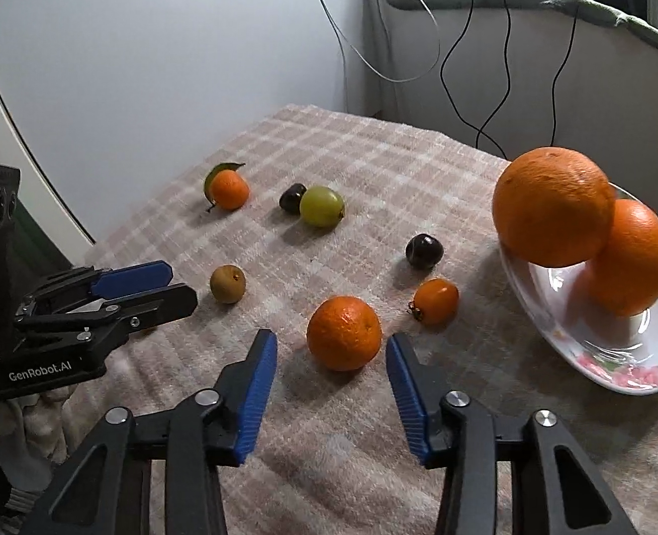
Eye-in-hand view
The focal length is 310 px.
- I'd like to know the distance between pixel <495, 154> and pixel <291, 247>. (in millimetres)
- 478 mm
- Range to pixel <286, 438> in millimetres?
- 143 mm
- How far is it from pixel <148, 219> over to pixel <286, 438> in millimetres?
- 275 mm
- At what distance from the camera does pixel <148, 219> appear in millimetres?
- 298 mm
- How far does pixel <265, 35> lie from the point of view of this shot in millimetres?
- 357 mm
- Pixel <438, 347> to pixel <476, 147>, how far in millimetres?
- 496 mm
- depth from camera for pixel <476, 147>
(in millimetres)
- 513 mm
